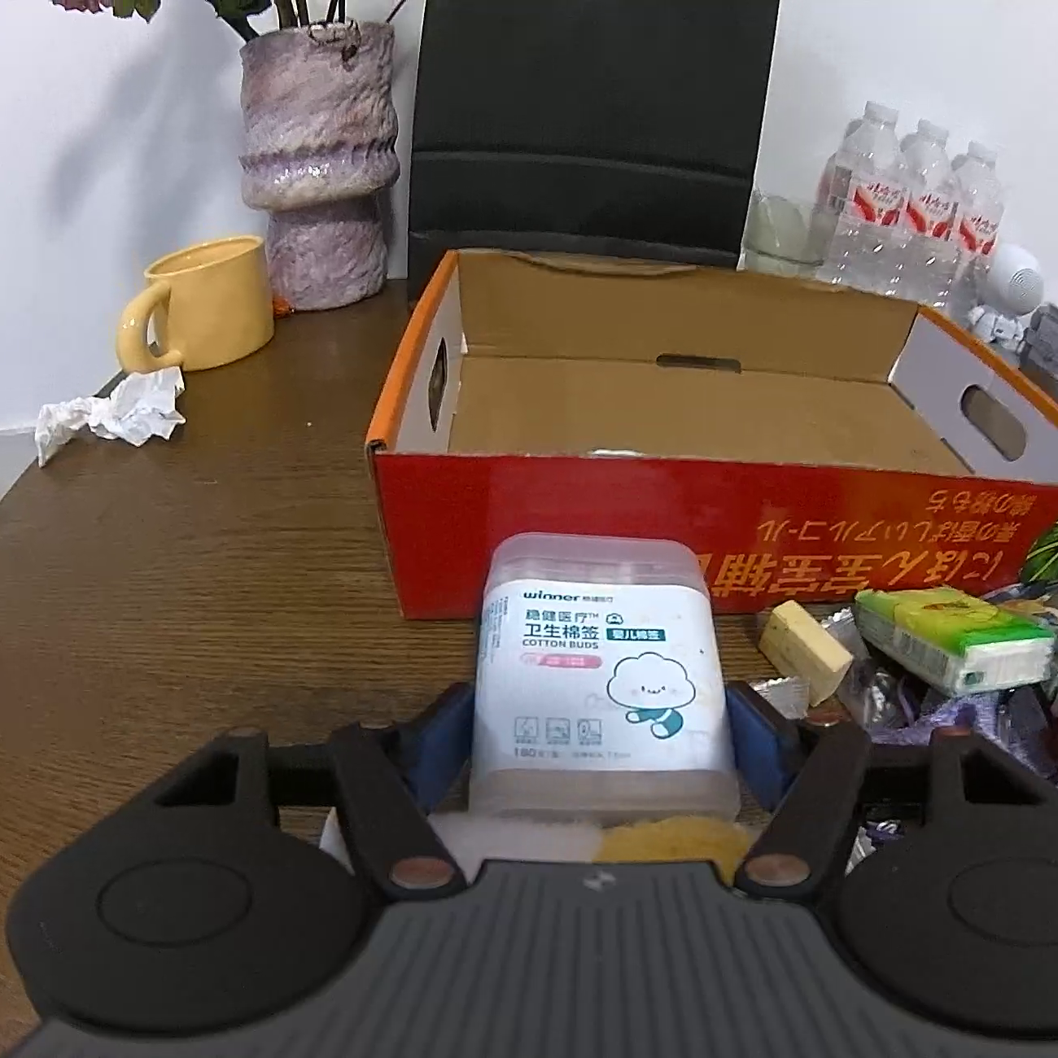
Is the yellow mug less or more of a hazard to an arm working on the right side of the view than to one on the left?
1. more
2. less
2
Moving a pointer rightward across the image, is the green tissue pack reached after the yellow mug?
1. no
2. yes
2
Would the right arm have the shorter reach to the yellowish block at (805,648), if arms stood at the photo's left and right edges?
1. no
2. yes
2
